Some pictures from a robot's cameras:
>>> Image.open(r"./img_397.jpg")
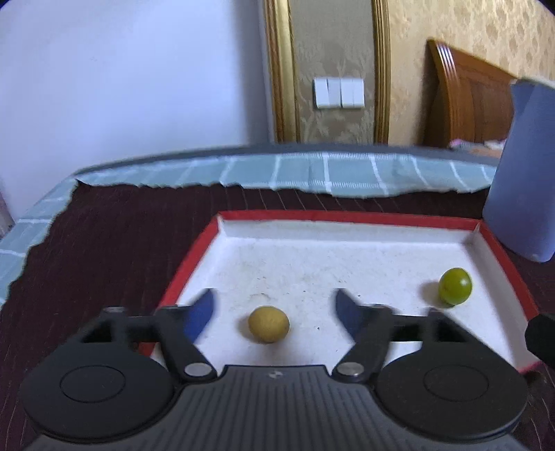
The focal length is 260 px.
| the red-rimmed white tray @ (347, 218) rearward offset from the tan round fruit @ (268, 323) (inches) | 3.5 |
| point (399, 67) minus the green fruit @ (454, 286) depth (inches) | 21.7 |
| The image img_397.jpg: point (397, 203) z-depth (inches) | 13.2 |
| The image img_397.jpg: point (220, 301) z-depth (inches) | 8.9 |
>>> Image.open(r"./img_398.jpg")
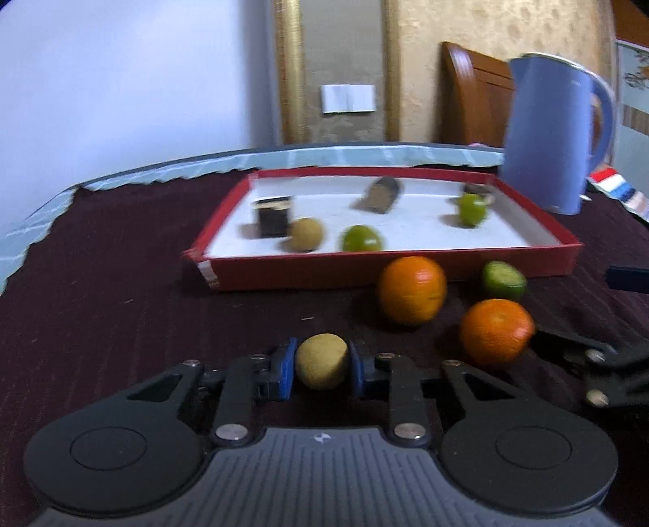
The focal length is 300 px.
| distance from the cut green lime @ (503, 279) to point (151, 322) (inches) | 9.8 |
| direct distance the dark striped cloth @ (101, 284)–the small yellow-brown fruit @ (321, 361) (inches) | 9.2 |
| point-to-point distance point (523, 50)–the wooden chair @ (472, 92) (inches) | 24.7 |
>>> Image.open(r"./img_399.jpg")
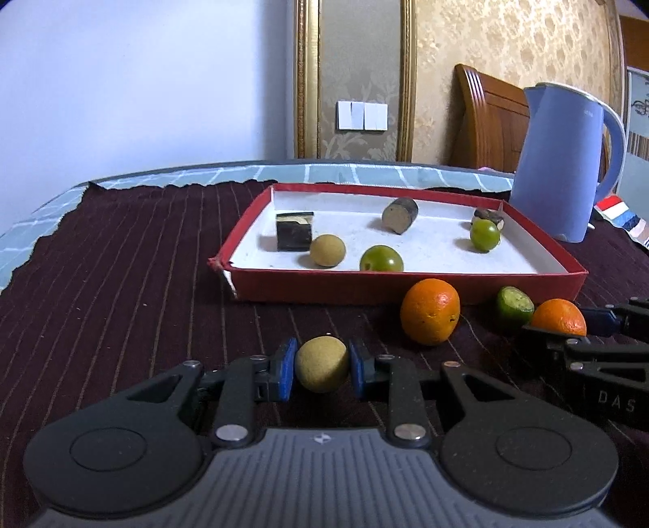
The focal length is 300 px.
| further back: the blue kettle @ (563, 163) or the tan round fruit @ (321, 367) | blue kettle |
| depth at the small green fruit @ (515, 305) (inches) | 7.3 |
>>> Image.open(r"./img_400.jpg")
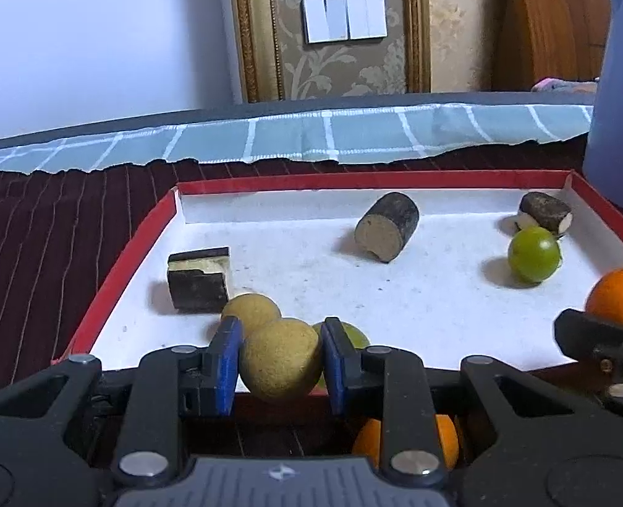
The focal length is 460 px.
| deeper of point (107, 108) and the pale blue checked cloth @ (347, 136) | point (107, 108) |
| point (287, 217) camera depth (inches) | 13.4 |
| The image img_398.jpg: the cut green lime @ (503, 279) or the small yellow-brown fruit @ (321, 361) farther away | cut green lime |
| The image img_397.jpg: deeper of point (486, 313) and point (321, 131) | point (321, 131) |
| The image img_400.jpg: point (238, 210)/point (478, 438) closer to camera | point (478, 438) |
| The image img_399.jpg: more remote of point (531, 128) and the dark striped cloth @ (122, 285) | point (531, 128) |
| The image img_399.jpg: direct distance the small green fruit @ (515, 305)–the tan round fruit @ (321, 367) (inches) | 5.9 |
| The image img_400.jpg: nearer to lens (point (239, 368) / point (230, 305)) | point (239, 368) |
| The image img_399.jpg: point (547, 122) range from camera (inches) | 12.0 |
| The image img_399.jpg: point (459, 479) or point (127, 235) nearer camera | point (459, 479) |
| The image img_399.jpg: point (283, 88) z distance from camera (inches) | 32.1 |
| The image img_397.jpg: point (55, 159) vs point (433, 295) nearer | point (433, 295) |
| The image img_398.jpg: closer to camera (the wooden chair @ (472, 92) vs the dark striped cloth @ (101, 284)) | dark striped cloth |
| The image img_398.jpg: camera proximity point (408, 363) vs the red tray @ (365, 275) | point (408, 363) |
